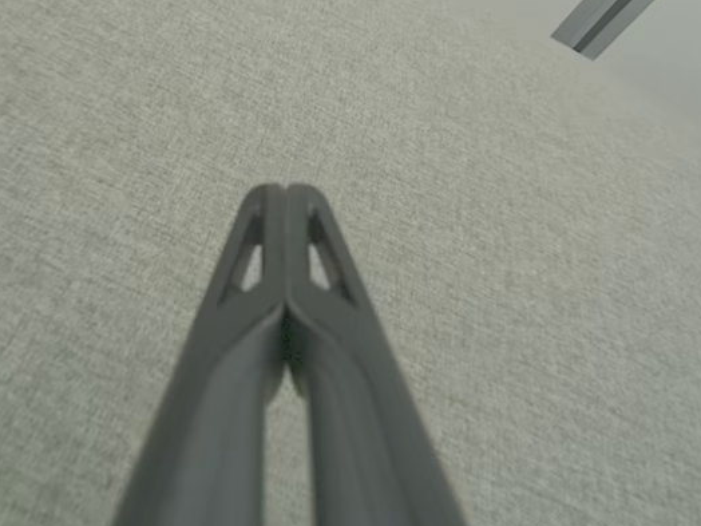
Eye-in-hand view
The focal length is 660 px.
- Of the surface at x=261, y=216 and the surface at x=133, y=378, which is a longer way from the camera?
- The surface at x=133, y=378.
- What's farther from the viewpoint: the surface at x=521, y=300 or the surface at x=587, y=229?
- The surface at x=587, y=229.
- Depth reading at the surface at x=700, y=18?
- 67.5cm.
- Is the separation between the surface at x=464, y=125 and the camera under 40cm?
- Yep.
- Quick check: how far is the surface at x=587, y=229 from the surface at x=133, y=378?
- 18.9cm.
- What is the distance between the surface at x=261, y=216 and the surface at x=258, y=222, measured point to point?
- 0.1cm.
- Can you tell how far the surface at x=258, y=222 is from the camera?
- 9.6cm.
